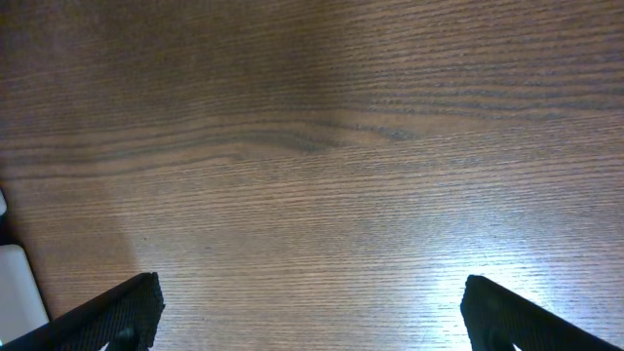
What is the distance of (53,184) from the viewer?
214 mm

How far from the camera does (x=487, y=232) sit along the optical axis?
175mm

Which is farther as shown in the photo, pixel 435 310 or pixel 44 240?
pixel 44 240

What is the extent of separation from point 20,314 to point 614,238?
36.4cm

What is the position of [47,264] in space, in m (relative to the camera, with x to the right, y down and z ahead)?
(-0.188, 0.065, 0.225)

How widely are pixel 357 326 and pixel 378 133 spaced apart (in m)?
0.119

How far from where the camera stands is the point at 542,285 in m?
0.175

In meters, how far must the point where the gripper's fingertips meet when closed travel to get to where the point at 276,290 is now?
0.114

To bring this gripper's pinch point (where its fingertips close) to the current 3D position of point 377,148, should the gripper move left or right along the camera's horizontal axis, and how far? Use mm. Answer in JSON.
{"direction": "right", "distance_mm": 39}

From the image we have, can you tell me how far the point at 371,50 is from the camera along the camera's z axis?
0.170 metres

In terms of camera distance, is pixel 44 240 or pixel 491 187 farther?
pixel 44 240

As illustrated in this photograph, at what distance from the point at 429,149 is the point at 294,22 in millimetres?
102

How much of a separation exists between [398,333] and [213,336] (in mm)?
122

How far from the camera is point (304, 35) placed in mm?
174

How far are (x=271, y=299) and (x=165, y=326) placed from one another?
0.081 meters

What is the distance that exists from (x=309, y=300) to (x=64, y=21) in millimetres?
231

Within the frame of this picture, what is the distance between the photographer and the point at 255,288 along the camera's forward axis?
0.663 ft

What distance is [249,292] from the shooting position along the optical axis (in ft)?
0.668

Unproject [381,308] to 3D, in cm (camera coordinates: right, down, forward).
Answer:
(4.4, 8.1, 19.1)

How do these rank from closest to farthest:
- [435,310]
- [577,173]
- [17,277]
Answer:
[577,173]
[435,310]
[17,277]

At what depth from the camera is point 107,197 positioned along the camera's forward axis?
0.209 meters

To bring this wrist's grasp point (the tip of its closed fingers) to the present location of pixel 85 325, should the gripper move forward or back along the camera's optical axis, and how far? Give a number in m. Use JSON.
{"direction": "back", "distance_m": 0.030}

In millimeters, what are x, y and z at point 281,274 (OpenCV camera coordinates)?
(-17, 63, 198)

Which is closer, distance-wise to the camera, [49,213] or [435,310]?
[435,310]

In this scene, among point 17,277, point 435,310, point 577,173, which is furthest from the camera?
point 17,277

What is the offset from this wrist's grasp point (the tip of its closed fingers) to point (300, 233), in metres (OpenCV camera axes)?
(-0.005, 0.001, 0.097)

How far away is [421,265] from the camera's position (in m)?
0.184
